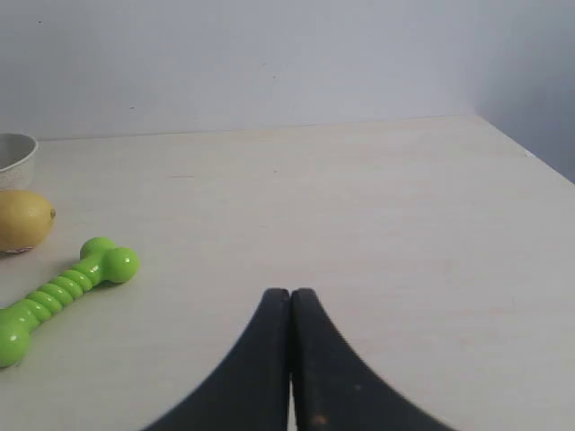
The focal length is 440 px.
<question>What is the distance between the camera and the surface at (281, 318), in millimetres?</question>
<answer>97 millimetres</answer>
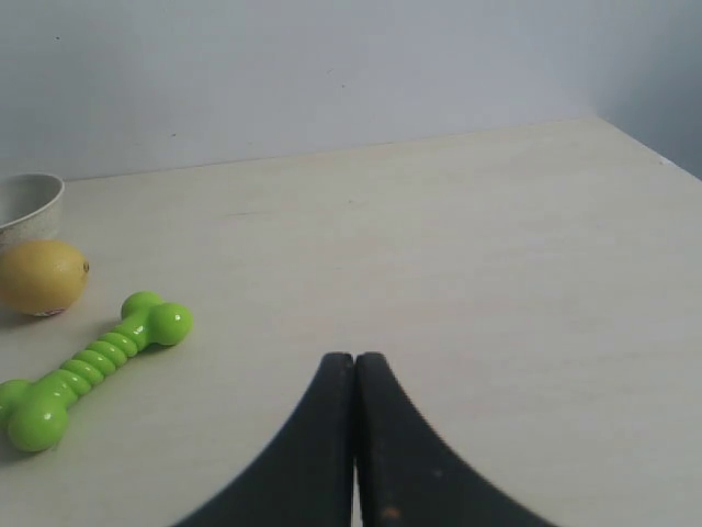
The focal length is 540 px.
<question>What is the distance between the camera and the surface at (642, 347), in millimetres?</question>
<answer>361 millimetres</answer>
